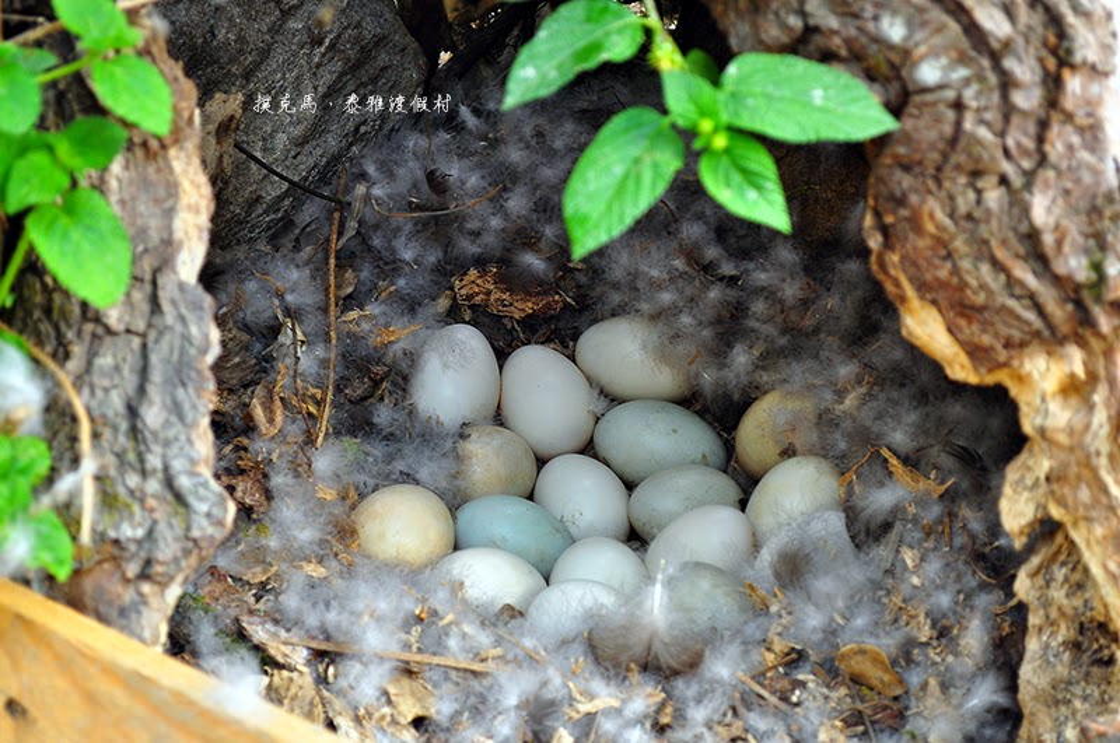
Edge to edge, how wide is the beige egg near (632,361)? In inches, please.
Answer: approx. 1.7 inches
Edge to edge, how wide is the clutch of eggs? In inches, please.
Answer: approx. 8.9 inches
Edge to edge, how wide is the white egg near (655,440)? In inches, please.
Answer: approx. 1.4 inches
depth of the clutch of eggs
In inches, please.
Answer: approx. 34.3 inches
